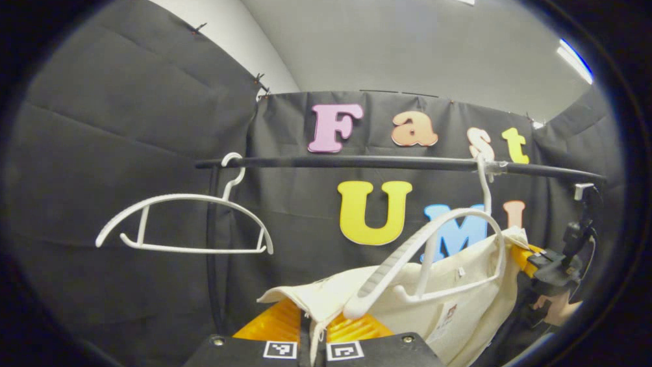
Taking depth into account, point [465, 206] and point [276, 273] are one hundred centimetres apart.
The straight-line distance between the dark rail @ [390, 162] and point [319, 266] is seventy-seven centimetres.
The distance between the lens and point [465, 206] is eighty-seven centimetres.
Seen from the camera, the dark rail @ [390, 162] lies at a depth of twenty-nine centimetres.
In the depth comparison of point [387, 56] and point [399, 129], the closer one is point [399, 129].
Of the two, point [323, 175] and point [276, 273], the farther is point [323, 175].
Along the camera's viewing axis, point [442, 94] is two hundred fifty-four centimetres out.
